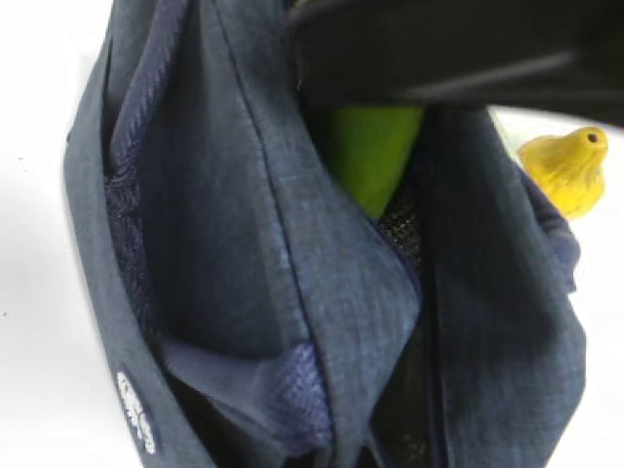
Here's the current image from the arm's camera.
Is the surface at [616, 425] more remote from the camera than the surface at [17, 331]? yes
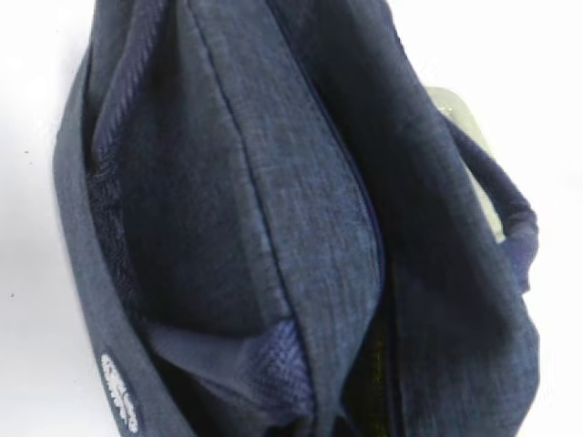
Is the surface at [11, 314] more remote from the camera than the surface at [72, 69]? no
